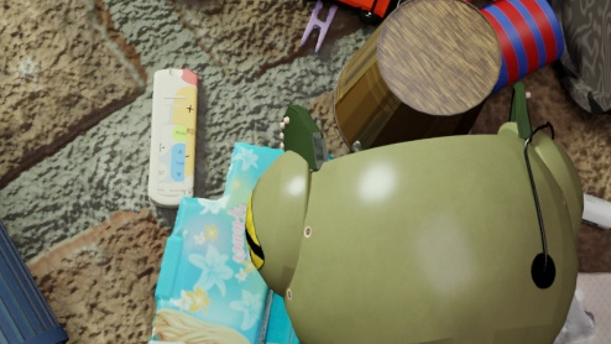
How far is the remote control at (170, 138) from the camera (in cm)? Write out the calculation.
Edge pixels: (176, 68), (170, 208)
Real size parallel to the image plane: about 12.2 cm
Size in the image = sqrt((176 - 170)^2 + (208 - 68)^2) = 140 px
Focal length: about 1130 px
Distance = focal length * real size / size in the image = 1130 * 12.2 / 140 = 98.5 cm
